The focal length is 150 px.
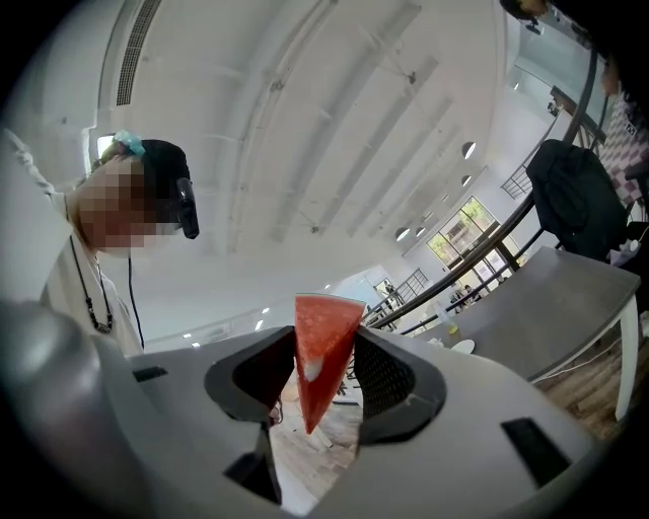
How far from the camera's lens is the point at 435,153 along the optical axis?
12.285ft

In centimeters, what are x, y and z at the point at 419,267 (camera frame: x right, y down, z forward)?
(473.2, 59.7, 690.0)

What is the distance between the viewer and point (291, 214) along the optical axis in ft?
10.49

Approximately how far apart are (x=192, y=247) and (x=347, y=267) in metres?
3.88

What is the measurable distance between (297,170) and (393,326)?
15.603 feet

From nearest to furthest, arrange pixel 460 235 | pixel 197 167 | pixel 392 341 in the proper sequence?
pixel 392 341, pixel 197 167, pixel 460 235

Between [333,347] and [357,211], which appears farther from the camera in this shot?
[357,211]

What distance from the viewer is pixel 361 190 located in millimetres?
3925

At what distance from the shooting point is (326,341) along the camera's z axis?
0.08 metres

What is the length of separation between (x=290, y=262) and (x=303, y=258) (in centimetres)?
39.7

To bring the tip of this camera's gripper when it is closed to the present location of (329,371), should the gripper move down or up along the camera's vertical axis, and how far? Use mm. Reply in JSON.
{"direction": "down", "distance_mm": 19}

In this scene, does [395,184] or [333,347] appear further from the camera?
[395,184]

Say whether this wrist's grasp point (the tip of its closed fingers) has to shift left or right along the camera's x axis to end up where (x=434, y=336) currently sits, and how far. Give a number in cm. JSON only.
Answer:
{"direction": "right", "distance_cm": 77.8}

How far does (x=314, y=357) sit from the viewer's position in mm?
80

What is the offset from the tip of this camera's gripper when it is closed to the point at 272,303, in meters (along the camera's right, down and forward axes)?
(-0.983, 0.875, 2.669)

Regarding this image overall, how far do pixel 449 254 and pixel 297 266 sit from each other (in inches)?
279.45

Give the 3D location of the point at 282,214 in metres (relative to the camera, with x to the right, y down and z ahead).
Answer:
(-0.900, -0.882, 3.192)

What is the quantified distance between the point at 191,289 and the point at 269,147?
2.63m

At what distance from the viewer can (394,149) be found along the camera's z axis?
3249 millimetres

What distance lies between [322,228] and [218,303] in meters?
3.29

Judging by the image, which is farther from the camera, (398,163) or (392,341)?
(398,163)

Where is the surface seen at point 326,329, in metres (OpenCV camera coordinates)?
(0.001, 0.046, 0.089)

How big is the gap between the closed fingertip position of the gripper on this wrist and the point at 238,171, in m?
2.37

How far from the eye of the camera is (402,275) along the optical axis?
6.28 metres

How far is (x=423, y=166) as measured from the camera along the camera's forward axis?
4.07 meters

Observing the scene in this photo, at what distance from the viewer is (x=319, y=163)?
2460 mm

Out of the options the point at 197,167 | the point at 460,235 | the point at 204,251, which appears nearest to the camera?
the point at 197,167
